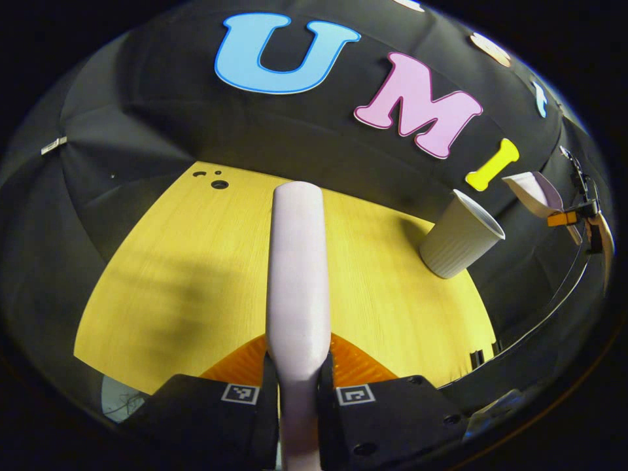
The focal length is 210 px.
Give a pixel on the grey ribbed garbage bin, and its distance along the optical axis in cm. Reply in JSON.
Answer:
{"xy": [459, 236], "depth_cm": 47.9}

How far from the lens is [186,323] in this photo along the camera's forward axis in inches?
10.12

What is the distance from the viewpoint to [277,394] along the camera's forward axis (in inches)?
2.59

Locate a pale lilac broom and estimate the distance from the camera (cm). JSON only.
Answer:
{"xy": [296, 261], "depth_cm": 11.1}

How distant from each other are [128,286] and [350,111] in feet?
2.231

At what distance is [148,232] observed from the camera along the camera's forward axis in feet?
1.154

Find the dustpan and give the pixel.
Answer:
(532, 193)

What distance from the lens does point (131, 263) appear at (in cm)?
28.3

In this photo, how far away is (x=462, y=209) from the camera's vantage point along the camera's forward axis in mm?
456

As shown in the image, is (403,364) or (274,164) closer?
(403,364)

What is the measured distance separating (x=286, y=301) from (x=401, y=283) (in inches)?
19.03

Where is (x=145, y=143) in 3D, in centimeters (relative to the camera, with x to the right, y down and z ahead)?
(-51.4, -33.5, 43.2)

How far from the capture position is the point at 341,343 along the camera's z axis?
112mm

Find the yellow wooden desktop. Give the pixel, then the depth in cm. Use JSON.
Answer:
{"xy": [186, 288], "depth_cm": 30.4}

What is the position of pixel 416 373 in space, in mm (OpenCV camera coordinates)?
(223, 320, 306)

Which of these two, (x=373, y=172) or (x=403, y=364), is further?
(x=373, y=172)

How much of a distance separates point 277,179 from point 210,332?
0.586m

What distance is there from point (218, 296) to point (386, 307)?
35.0 cm

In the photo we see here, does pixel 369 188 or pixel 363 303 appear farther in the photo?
pixel 369 188

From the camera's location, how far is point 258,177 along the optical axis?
67.2cm

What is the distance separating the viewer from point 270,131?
0.529 meters
